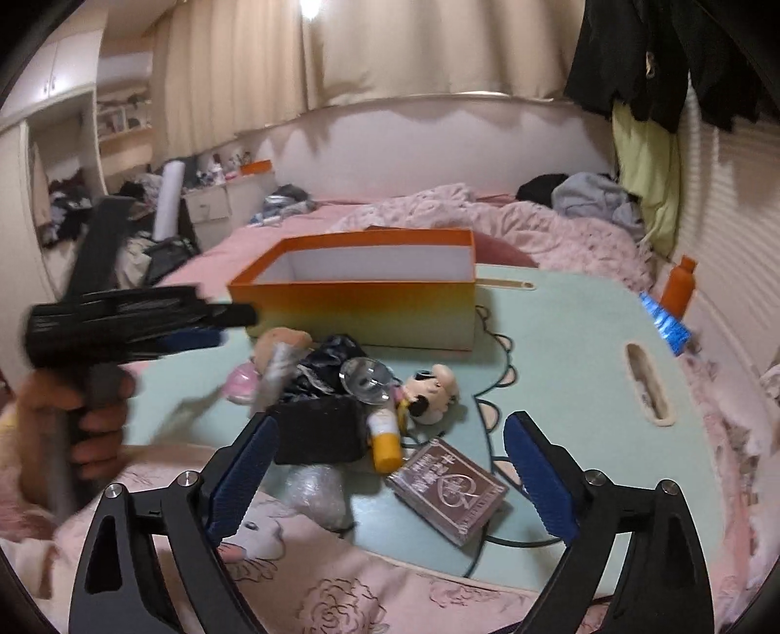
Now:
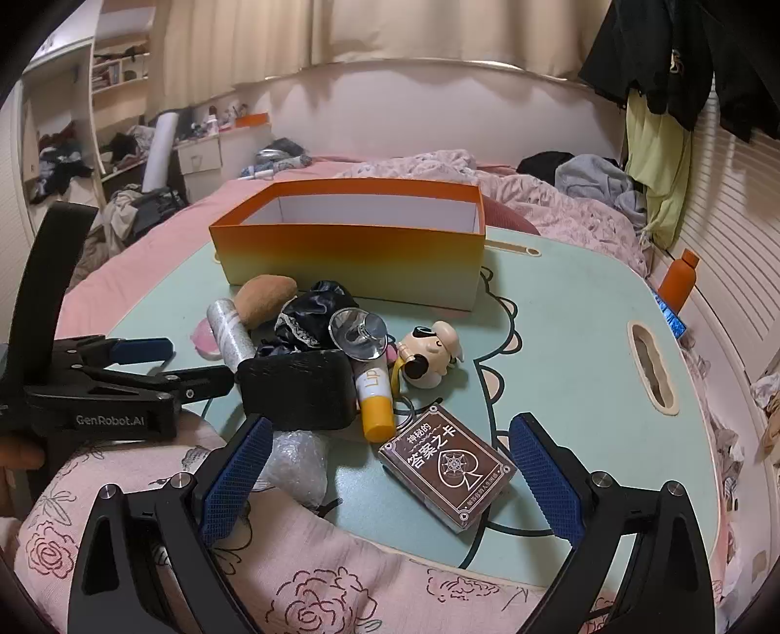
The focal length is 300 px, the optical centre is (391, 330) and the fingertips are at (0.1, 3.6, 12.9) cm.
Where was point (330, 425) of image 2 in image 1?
[345, 457]
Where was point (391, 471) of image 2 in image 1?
[401, 497]
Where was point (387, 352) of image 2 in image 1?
[394, 394]
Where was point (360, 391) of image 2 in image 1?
[370, 429]
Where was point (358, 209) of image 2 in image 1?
[362, 261]
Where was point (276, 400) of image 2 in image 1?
[298, 439]
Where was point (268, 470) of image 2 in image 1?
[293, 498]
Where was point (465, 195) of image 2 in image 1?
[458, 240]
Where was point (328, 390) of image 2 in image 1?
[342, 428]
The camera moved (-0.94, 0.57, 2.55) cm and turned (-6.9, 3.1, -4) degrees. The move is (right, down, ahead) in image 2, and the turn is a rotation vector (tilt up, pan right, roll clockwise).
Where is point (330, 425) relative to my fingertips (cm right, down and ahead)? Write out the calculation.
Match in image 1: (345, 457)
Lens distortion: too large to triangulate
Estimated depth ≈ 13.7 cm
Right of the camera ≈ -2.9 cm
Down from the camera ≈ 4.5 cm
From the fingertips = (right, down, depth) − fingertips = (-2.9, 4.5, 13.7) − (0.1, 3.6, 12.9) = (-3.0, 0.9, 0.8) cm
Would closing now pinch that exact spot? maybe
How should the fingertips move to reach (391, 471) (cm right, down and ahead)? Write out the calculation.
Match in image 1: (401, 497)
Lens distortion: too large to triangulate
Estimated depth ≈ 13.6 cm
Right of the camera ≈ 0.0 cm
Down from the camera ≈ 6.9 cm
From the fingertips = (right, down, depth) − fingertips = (0.0, 6.9, 13.6) − (0.1, 3.6, 12.9) = (-0.1, 3.3, 0.7) cm
Would closing now pinch that exact spot? no
